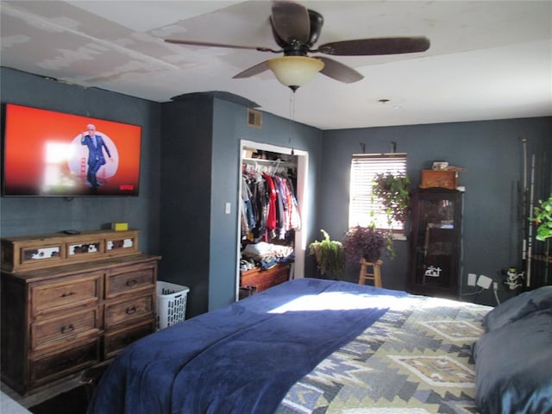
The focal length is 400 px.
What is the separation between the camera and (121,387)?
1.74 metres

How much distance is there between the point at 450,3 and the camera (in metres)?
1.58

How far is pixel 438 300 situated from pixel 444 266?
5.64 feet

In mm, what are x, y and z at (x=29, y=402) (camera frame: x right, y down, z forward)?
(-1529, 1213, 2465)

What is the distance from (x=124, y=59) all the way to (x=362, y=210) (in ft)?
11.3

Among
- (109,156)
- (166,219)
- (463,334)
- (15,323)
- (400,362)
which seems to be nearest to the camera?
(400,362)

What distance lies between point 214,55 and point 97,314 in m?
1.99

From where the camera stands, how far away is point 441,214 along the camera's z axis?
429cm

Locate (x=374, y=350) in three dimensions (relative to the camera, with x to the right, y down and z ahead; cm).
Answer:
(46, 67, 185)

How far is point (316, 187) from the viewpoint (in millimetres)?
5215

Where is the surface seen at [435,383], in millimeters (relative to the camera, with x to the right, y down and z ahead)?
(621, 689, 1550)

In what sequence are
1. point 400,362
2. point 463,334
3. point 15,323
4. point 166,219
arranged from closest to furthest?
point 400,362
point 463,334
point 15,323
point 166,219

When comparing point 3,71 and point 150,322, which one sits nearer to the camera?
point 3,71

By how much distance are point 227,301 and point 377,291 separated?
5.01 feet

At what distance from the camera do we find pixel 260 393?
1.45 metres

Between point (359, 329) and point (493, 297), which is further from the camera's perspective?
point (493, 297)

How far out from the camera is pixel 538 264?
3.99 m

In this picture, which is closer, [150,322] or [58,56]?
[58,56]

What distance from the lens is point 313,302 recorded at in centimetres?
257

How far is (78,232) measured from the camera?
9.85 feet

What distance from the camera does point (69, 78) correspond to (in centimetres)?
291

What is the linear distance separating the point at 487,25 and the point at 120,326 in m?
3.04

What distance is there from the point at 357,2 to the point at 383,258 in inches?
148
